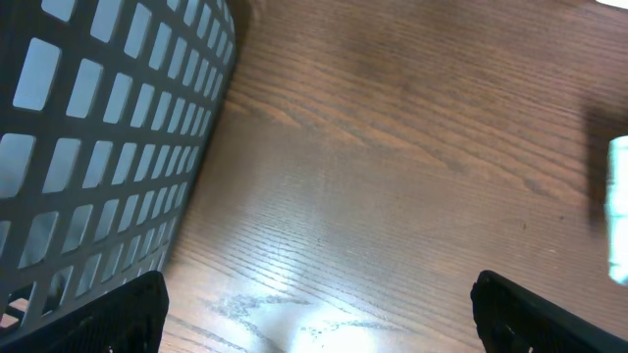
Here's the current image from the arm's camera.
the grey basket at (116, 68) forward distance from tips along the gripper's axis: 9.6 cm
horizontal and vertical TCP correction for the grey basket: left 10.0 cm and up 5.2 cm
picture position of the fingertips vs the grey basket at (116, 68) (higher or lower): lower
